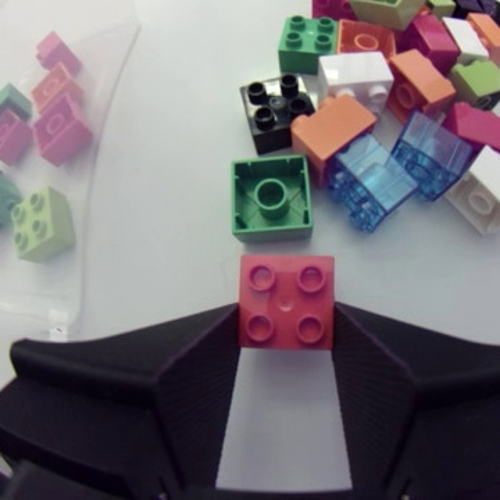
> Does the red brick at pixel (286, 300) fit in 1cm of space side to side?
No
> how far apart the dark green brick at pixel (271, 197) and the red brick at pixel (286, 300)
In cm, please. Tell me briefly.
Just about 4.7cm.
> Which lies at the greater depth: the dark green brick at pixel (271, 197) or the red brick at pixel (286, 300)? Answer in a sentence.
That would be the dark green brick.
